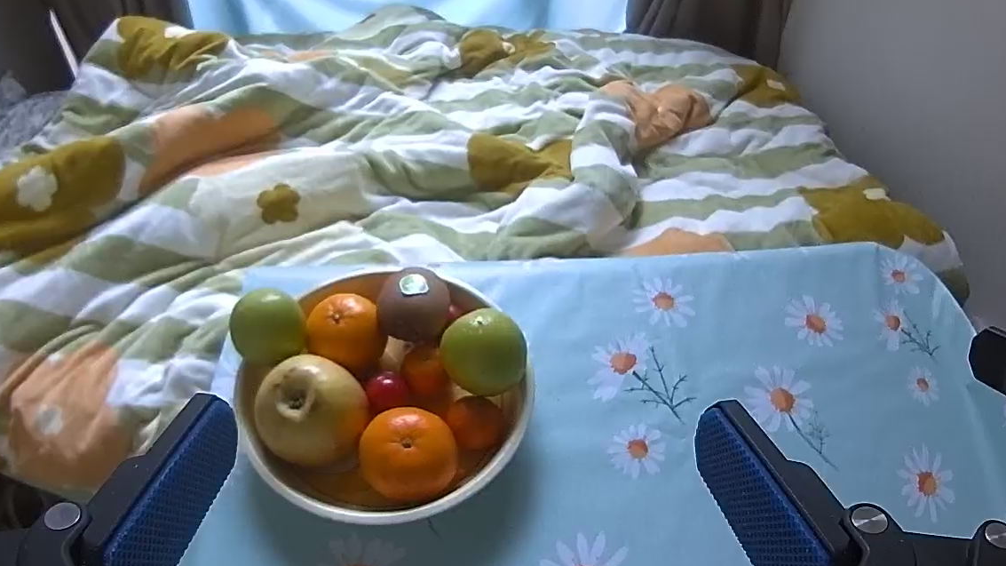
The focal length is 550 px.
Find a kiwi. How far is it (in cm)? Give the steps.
Location: (415, 299)
Edges: (407, 341), (419, 268)
Apparent size = √((419 - 407)² + (341 - 268)²) = 74 px
Actual size ≈ 5.2 cm
Distance from the camera = focal length × actual size / apparent size = 550 × 5.2 / 74 = 38.6 cm
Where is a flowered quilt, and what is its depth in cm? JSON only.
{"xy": [55, 307], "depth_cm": 62.4}
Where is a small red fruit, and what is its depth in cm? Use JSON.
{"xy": [385, 392], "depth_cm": 33.9}
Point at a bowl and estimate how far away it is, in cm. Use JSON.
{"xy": [341, 497], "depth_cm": 30.9}
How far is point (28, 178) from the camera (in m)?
0.674
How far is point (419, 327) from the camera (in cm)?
35.5
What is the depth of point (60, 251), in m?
0.693
